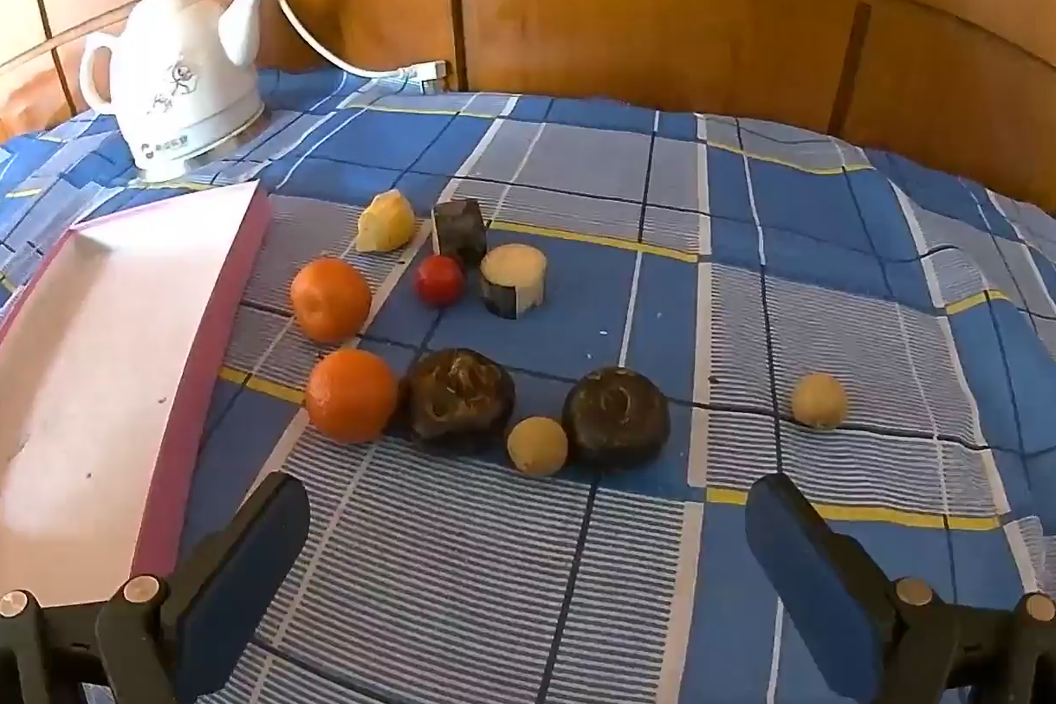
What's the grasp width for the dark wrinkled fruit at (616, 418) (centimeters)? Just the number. 4.2
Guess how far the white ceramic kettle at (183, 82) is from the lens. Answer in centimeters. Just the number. 36.0
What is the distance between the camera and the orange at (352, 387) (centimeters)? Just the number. 20.2
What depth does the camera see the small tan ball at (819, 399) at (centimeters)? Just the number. 21.2
